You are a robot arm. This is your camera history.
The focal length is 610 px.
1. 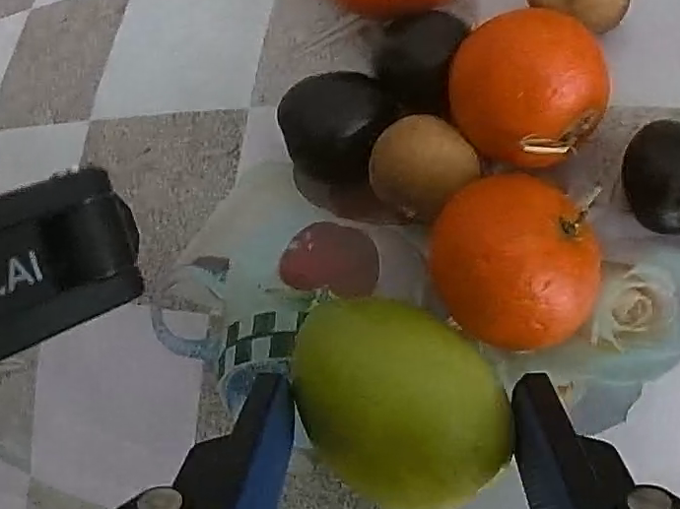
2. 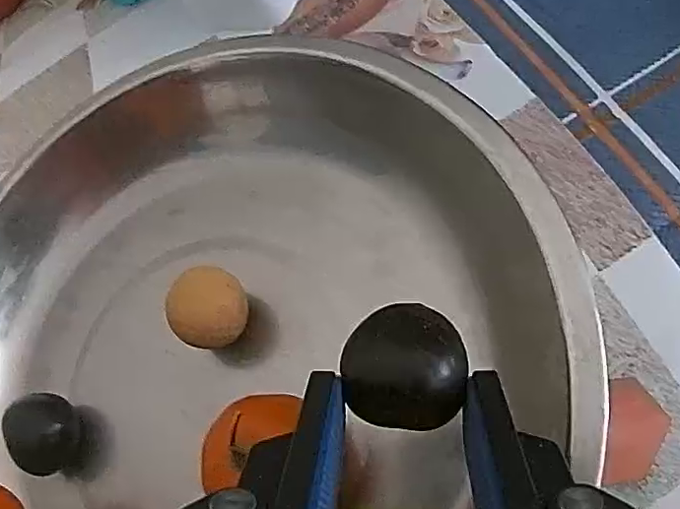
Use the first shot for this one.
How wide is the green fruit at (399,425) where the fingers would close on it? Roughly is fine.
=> 5 centimeters
